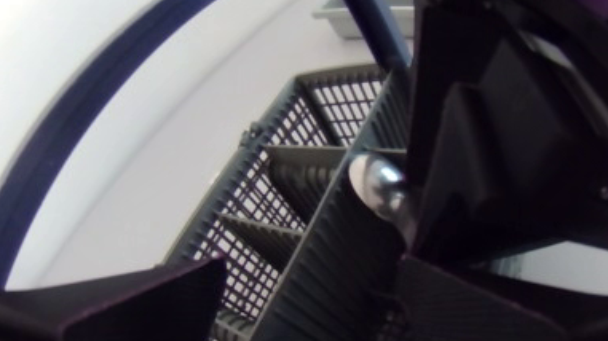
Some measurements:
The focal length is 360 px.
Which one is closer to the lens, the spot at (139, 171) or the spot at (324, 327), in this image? the spot at (324, 327)
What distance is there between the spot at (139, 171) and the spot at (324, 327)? about 0.441 m
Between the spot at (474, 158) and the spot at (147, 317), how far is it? about 0.066 m
